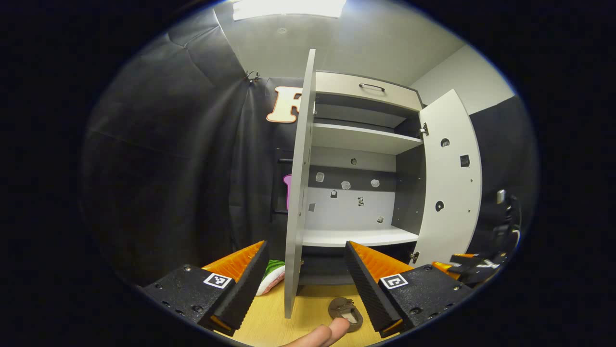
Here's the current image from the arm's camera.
How much farther than the spot at column 262, row 203 is the spot at column 378, row 70 from the camera in inches? No need to be exact.
=> ~21 in
Which object lies further away from the lens, the spot at column 226, row 233 or the spot at column 270, row 226?
=> the spot at column 270, row 226
9 in — is the spot at column 301, row 284 closer than that to the camera? (yes/no)
=> no
What's the z-distance of the spot at column 254, row 188 from the camera in inches? No need to be exact.
=> ~32 in
Is the spot at column 337, row 153 less than 40 in away from where the picture was taken? (yes/no)
=> yes
